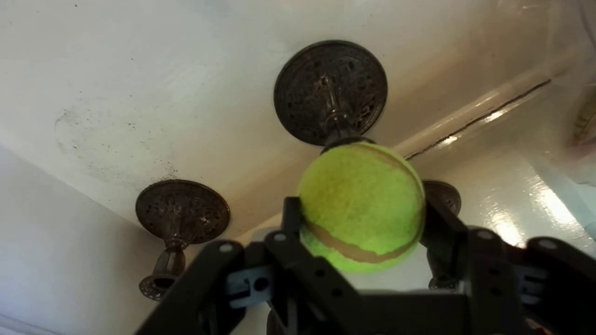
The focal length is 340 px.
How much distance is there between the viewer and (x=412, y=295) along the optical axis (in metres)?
0.096

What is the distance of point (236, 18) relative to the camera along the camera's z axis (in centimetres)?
23.4

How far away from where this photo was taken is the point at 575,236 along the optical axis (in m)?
0.422

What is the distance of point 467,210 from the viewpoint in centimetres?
38.2

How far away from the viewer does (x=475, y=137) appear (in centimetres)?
31.5

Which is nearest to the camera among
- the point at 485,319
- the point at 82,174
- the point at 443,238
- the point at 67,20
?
the point at 485,319

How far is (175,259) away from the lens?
0.309 meters

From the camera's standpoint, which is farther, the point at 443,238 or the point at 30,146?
the point at 30,146

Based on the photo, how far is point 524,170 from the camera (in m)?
0.346

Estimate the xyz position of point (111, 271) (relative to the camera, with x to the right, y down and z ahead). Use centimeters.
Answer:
(-17.3, 9.3, 31.4)

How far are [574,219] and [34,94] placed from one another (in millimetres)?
555

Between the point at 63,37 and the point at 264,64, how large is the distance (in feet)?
0.453

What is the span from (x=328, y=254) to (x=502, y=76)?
0.231 meters

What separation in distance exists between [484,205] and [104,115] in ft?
1.261

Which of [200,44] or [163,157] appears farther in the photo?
[163,157]

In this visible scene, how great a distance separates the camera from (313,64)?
0.250 meters

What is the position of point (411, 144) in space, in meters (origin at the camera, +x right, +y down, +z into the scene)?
(0.102, -0.024, 0.315)

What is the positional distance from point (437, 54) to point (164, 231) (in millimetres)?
291

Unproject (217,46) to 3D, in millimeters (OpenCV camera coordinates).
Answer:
(-60, -89, 246)

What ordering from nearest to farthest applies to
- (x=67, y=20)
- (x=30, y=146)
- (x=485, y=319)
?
(x=485, y=319) < (x=67, y=20) < (x=30, y=146)

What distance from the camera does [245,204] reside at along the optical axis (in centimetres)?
35.2

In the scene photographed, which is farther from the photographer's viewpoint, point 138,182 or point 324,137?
point 138,182

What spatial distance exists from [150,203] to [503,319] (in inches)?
12.64
